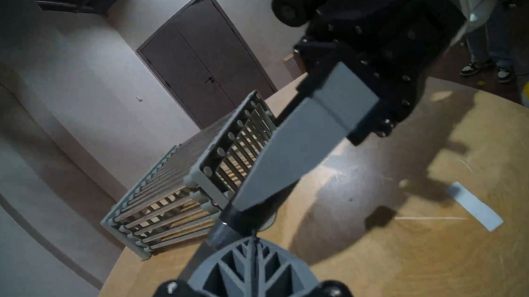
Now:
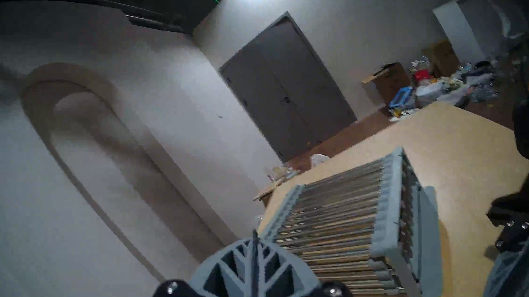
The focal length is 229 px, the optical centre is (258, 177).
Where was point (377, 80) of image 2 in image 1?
[296, 57]
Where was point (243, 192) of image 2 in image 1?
hidden
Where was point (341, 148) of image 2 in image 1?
hidden
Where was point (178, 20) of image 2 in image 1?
[92, 1]
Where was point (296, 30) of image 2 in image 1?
[216, 7]
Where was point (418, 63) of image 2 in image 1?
hidden
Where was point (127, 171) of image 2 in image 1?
[36, 165]
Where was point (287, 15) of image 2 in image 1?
out of view
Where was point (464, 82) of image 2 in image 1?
hidden
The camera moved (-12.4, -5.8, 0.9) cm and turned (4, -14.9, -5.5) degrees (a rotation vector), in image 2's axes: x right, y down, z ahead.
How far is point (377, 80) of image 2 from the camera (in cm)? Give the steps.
Match in image 1: (296, 57)
Lens distortion: too large to triangulate
Depth ≈ 291.1 cm
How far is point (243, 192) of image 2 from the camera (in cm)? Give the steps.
Match in image 1: hidden, so can't triangulate
Depth ≈ 249.2 cm
